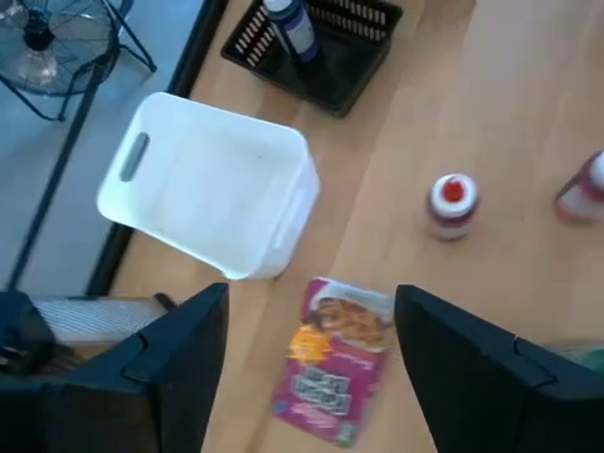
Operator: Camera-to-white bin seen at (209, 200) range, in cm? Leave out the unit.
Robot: 44.8
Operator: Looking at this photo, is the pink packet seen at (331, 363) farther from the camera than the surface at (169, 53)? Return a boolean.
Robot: False
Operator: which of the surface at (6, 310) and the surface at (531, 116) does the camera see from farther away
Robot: surface at (531, 116)
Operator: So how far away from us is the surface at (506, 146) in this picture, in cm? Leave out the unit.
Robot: 37.6
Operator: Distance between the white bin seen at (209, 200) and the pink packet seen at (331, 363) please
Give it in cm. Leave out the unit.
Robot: 22.0
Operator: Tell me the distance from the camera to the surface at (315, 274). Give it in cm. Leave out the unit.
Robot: 40.0
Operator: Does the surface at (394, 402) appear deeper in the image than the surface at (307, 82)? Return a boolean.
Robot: False
